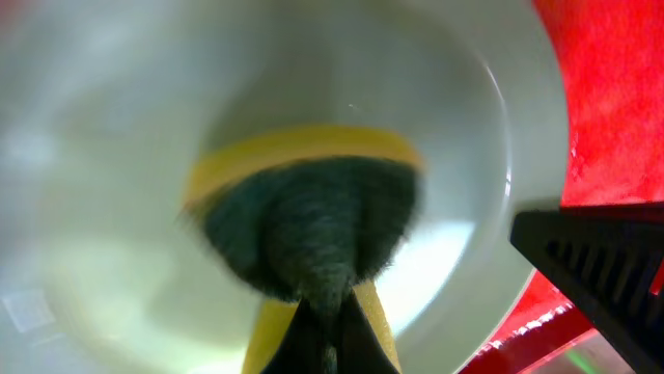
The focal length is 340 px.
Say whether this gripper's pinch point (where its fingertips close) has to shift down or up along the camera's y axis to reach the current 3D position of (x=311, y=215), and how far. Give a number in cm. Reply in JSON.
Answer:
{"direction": "up", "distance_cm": 2.6}

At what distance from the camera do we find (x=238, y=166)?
94mm

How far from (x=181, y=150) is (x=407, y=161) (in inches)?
2.87

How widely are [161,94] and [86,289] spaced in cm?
6.1

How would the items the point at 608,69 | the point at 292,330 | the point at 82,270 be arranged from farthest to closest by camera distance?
1. the point at 608,69
2. the point at 82,270
3. the point at 292,330

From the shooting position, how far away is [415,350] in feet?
0.527

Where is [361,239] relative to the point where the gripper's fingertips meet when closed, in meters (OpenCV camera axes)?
(0.009, -0.018, 0.005)

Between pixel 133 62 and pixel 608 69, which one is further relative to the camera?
pixel 608 69

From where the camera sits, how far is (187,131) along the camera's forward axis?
0.298 ft

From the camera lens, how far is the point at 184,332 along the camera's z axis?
0.370 feet

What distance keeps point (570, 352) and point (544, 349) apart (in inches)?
0.81

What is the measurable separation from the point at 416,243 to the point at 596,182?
0.109m

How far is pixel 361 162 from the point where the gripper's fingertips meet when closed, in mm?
44

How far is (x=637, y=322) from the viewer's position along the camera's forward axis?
106 mm

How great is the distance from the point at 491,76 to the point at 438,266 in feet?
0.265

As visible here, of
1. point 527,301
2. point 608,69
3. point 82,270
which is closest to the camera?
point 82,270

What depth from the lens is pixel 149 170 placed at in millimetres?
92

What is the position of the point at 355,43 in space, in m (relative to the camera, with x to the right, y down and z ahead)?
(0.006, -0.041, 0.096)

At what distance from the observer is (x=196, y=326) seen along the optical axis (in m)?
0.114

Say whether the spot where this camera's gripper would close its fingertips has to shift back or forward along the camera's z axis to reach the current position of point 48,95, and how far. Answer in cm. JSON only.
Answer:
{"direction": "back", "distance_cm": 1.9}

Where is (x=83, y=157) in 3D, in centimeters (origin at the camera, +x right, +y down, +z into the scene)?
(-6.3, -0.8, 8.5)

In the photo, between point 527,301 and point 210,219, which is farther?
point 527,301

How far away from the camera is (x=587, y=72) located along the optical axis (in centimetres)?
14.1

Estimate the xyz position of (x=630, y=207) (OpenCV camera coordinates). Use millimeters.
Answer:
(102, 7, 114)

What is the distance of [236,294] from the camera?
0.113 meters

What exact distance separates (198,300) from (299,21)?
9.1cm

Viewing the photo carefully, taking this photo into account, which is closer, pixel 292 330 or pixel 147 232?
pixel 292 330
